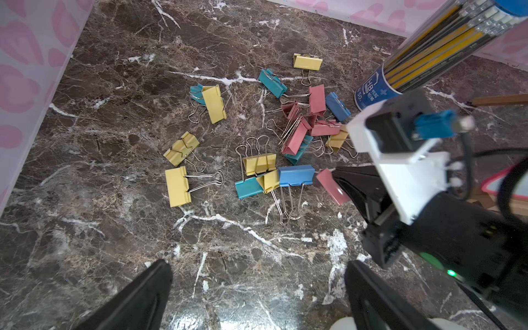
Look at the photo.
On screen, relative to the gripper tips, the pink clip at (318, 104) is higher.
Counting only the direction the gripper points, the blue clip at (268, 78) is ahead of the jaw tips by 296 millimeters.
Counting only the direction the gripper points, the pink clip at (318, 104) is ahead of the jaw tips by 276 millimeters.
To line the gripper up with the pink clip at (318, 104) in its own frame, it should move 107 millimeters to the right and 28 millimeters up.
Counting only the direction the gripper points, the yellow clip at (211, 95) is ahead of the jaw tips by 225 millimeters.
